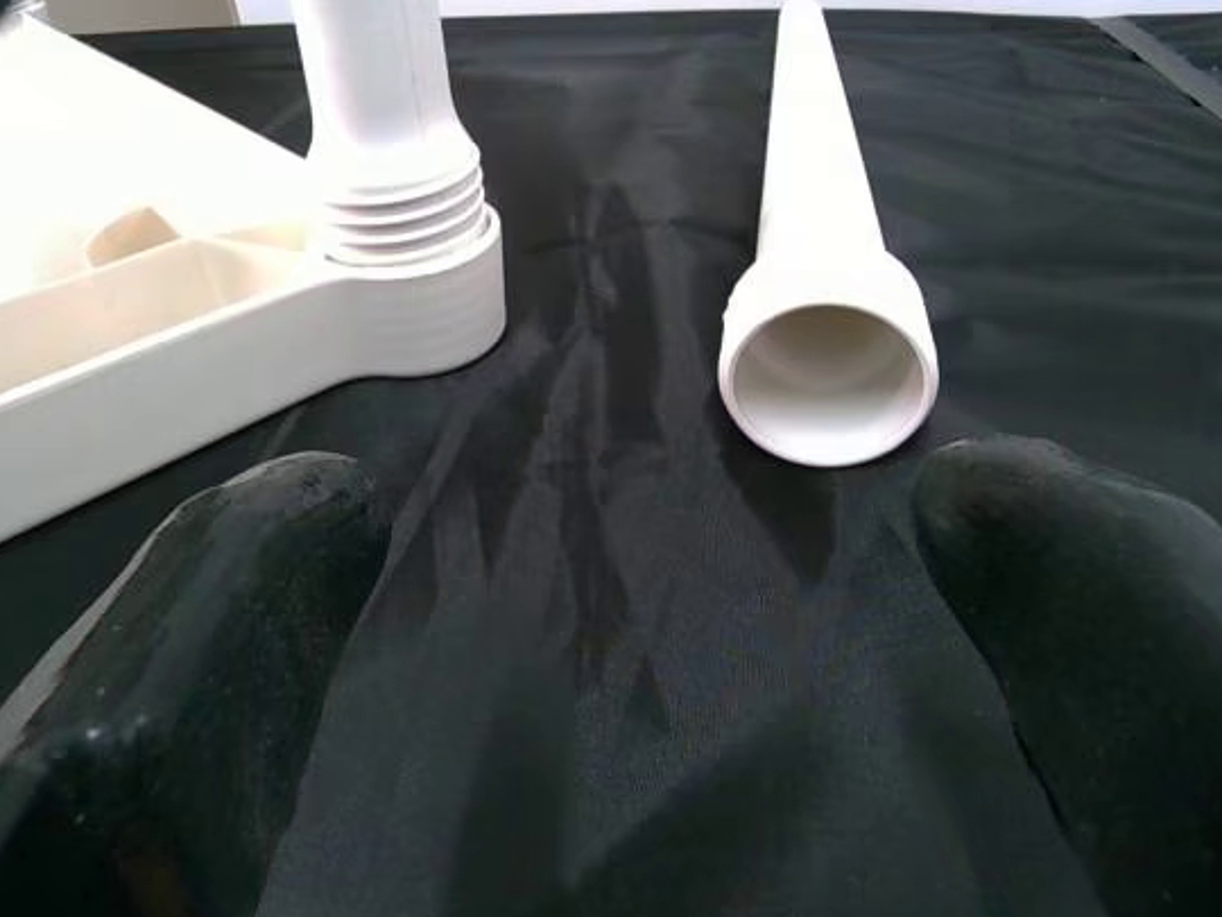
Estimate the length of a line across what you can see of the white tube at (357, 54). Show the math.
Physical size ≈ 3.5 cm
Opposite edges: (303, 65), (441, 39)
Size in the image = sqrt((441 - 303)^2 + (65 - 39)^2) = 140 px
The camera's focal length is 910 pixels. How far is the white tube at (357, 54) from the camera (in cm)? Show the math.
Depth = focal length * physical size / size in the image = 910 * 3.5 / 140 = 22.8 cm
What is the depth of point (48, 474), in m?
0.213
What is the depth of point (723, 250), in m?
0.336
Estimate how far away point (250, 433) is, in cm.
24.8
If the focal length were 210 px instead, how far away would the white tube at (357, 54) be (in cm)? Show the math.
Depth = focal length * physical size / size in the image = 210 * 3.5 / 140 = 5.2 cm
